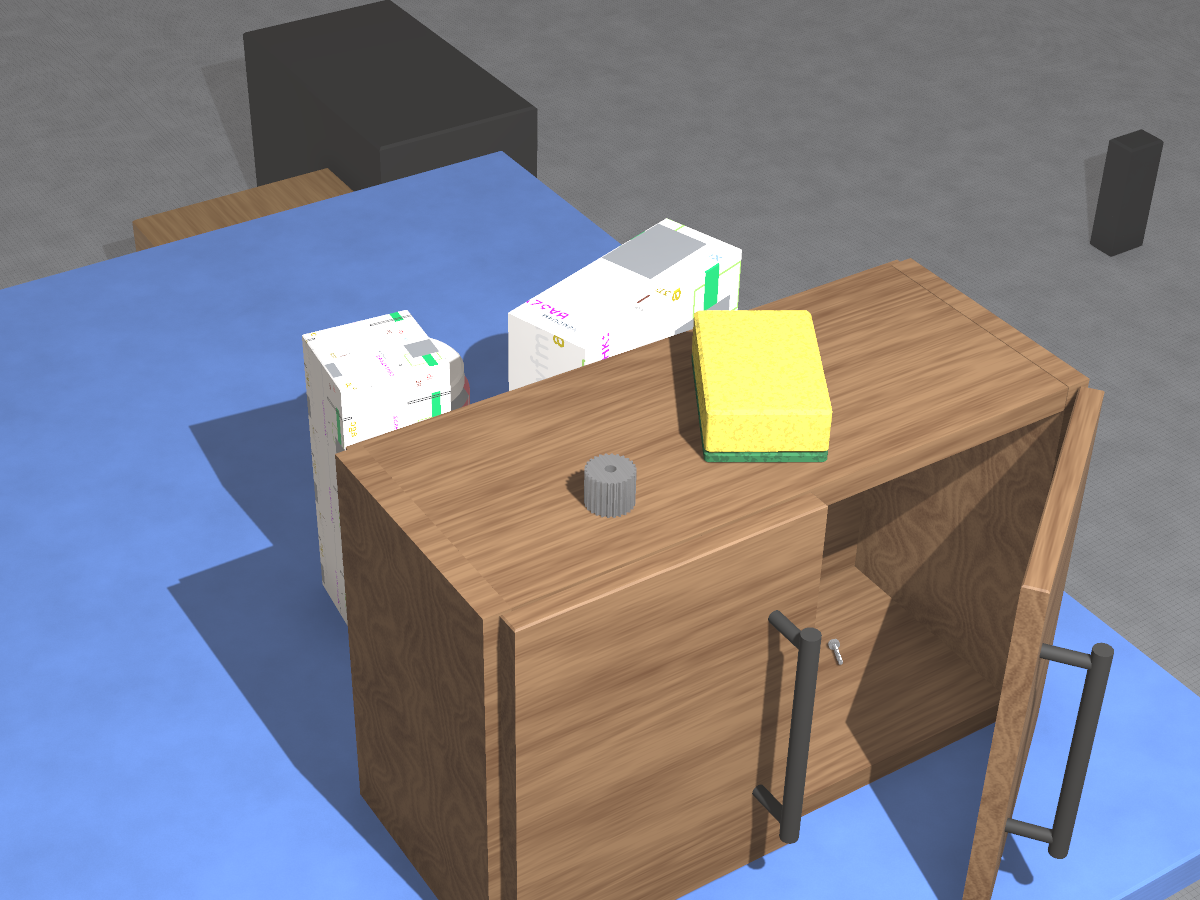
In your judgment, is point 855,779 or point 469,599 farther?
point 855,779

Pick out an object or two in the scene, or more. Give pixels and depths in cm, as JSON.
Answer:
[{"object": "gear", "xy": [610, 485], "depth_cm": 98.2}]

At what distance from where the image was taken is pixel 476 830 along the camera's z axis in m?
1.03

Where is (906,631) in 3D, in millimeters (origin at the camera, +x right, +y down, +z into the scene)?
(200, 118, 1286)

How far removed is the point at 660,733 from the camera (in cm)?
102.6

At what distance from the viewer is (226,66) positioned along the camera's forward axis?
3935 mm

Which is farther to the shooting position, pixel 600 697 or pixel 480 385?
pixel 480 385

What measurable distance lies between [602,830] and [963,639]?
325mm

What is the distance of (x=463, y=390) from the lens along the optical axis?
4.429 ft

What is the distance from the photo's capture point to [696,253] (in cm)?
124.9

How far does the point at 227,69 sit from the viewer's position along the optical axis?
154.48 inches

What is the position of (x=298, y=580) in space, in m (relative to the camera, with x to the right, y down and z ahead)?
(-0.205, 0.089, 1.340)

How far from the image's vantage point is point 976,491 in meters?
1.20

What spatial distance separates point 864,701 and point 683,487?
284 millimetres

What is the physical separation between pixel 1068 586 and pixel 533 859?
1781mm

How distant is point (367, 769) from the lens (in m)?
1.15

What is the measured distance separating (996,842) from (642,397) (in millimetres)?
306

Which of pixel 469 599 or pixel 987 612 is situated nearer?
pixel 469 599
